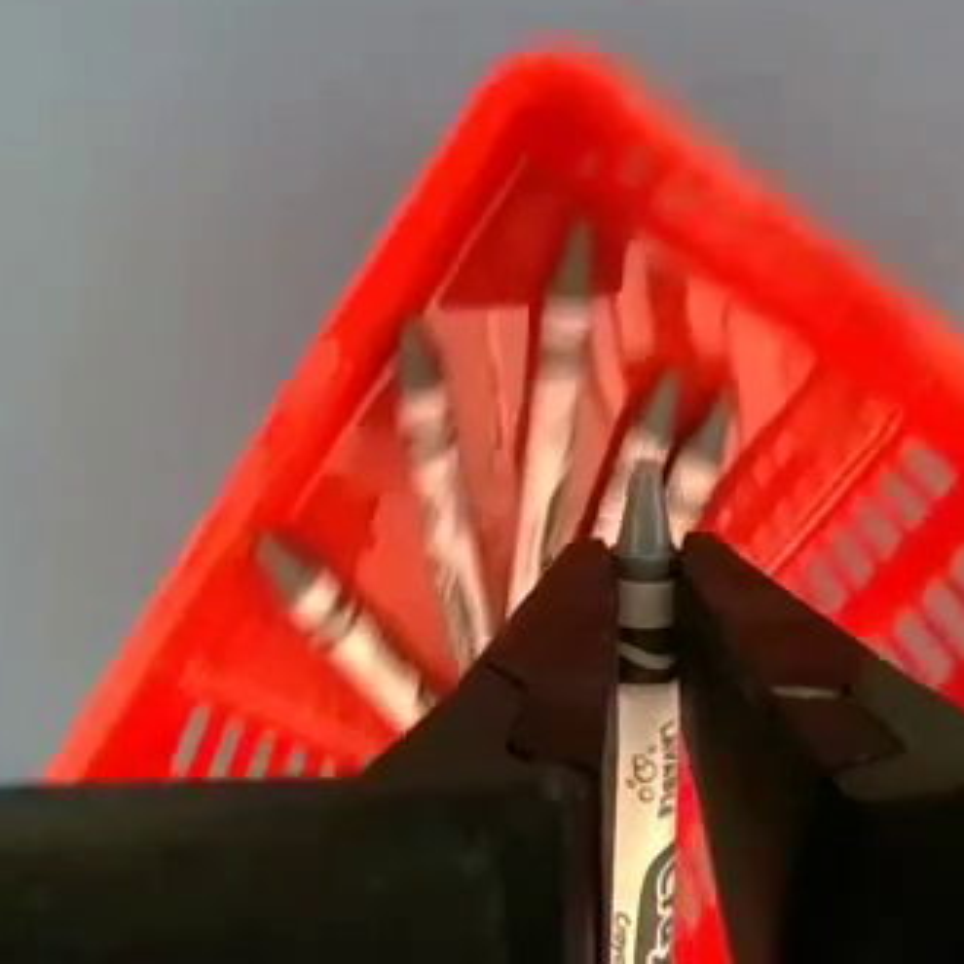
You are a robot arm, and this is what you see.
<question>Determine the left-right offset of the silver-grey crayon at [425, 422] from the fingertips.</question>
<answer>1.3 in to the left</answer>
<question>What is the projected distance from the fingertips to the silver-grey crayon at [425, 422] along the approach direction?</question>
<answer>2.2 in</answer>
